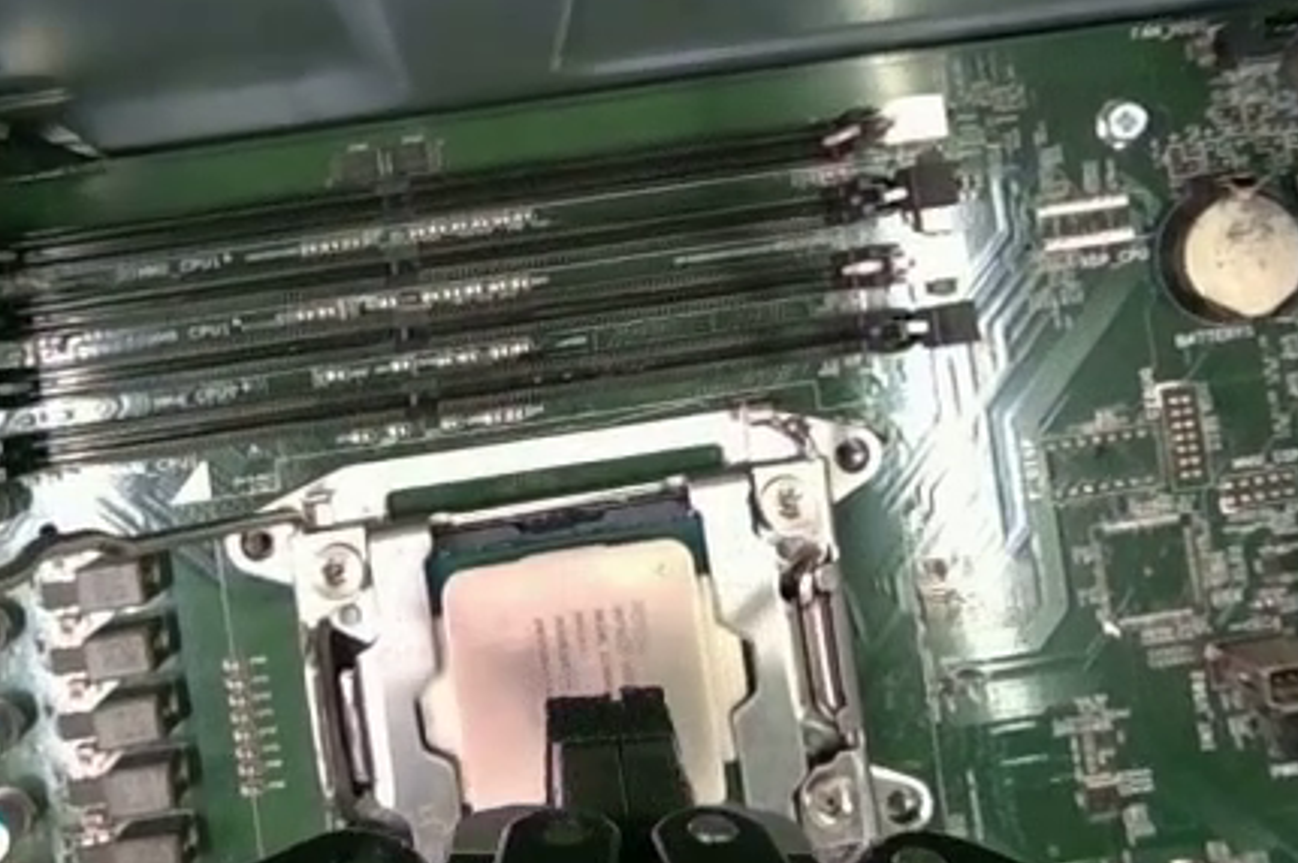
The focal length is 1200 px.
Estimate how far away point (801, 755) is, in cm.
18.1
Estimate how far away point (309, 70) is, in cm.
16.4
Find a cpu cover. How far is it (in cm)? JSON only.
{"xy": [789, 601], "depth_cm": 18.3}
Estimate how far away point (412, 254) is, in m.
0.19
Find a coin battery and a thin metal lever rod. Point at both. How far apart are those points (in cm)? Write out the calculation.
Coin battery: pixel (1239, 248), depth: about 18.8 cm
Thin metal lever rod: pixel (158, 535), depth: about 18.5 cm
Offset across the image: about 17.5 cm
Depth offset = 18.8 - 18.5 = 0.3 cm
Straight-line distance = sqrt(offset across the image^2 + depth offset^2) = sqrt(17.5^2 + 0.3^2) = 17.5 cm
